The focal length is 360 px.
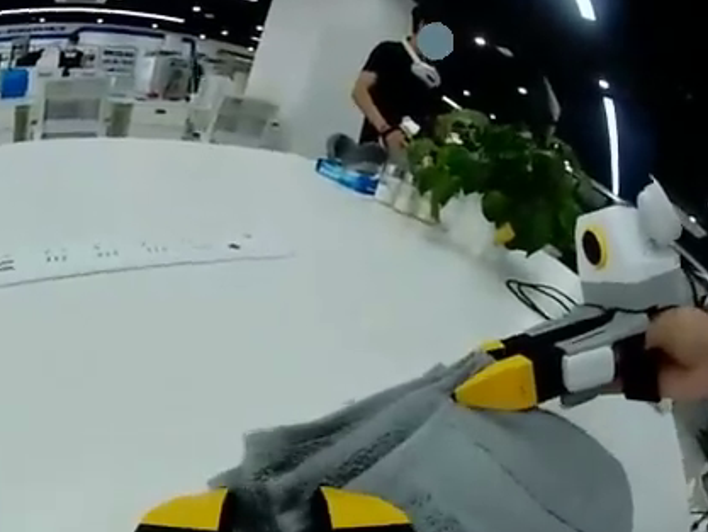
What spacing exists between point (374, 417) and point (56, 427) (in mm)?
150

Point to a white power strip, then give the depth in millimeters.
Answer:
(123,260), 232 millimeters

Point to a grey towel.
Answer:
(505, 493)

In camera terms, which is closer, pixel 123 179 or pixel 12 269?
pixel 12 269

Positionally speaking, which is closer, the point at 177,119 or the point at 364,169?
the point at 364,169

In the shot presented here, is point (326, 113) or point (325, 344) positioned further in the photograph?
point (326, 113)

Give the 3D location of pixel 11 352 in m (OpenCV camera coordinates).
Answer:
(-0.174, 0.036, 0.117)

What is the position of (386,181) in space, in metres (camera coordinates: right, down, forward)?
(0.074, -0.186, 0.775)

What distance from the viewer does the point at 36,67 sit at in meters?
1.700

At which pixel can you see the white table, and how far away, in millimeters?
(12,408), 94 millimeters

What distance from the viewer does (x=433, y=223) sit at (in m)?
0.772

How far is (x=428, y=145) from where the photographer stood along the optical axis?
27.29 inches

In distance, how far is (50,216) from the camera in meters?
0.251

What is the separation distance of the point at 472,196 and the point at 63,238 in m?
0.662

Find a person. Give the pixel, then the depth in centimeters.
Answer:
[399,85], 144.7 centimeters

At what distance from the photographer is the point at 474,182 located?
1.981 ft

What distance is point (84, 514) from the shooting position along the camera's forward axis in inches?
3.04

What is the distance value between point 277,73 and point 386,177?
286.7cm

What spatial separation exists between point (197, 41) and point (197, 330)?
6.633 metres

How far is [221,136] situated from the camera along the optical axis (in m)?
2.344

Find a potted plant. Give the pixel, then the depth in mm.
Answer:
(505,179), 591 mm

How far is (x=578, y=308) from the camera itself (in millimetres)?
237
